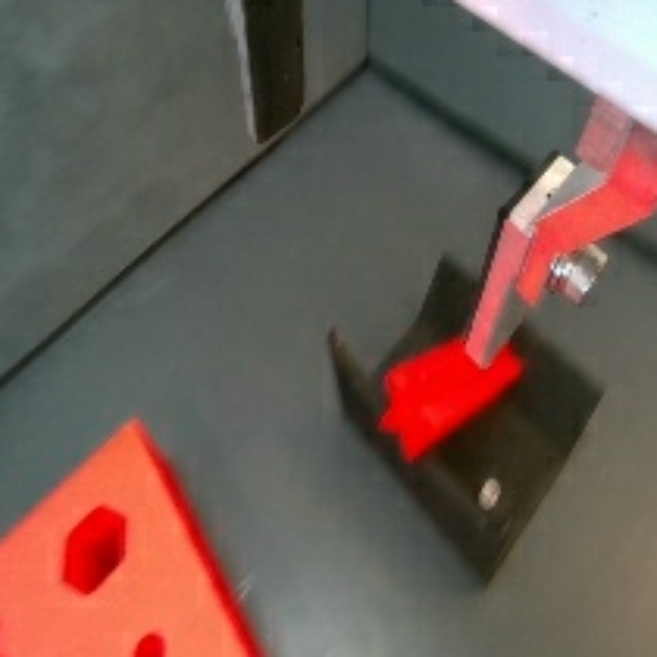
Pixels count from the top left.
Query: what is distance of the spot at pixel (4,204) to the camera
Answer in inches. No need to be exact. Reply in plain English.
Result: Along the camera's viewing axis, the spot at pixel (4,204) is 15 inches out.
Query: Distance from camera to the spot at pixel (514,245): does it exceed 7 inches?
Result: no
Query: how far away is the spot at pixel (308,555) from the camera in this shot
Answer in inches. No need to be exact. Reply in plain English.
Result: Relative to the camera, the spot at pixel (308,555) sits at a depth of 12 inches.
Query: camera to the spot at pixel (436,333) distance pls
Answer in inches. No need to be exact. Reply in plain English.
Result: The spot at pixel (436,333) appears at a camera distance of 14 inches.
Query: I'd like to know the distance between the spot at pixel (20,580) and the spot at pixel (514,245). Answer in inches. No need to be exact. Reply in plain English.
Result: The Euclidean distance from the spot at pixel (20,580) to the spot at pixel (514,245) measures 11 inches.
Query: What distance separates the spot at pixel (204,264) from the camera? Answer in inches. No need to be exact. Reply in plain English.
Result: The spot at pixel (204,264) appears at a camera distance of 17 inches.
